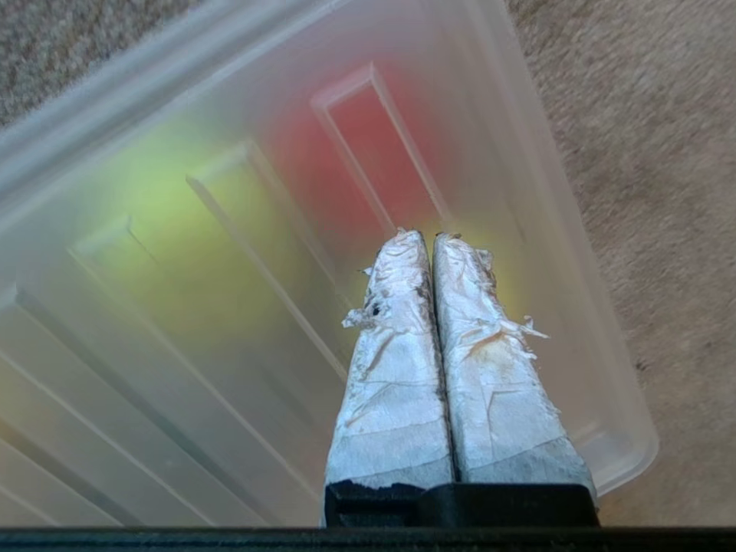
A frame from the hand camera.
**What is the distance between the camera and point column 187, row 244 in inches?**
7.4 inches

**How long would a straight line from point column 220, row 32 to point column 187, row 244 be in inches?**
2.9 inches

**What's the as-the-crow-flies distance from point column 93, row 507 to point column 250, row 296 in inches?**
4.8 inches

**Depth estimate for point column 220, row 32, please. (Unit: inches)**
6.7 inches

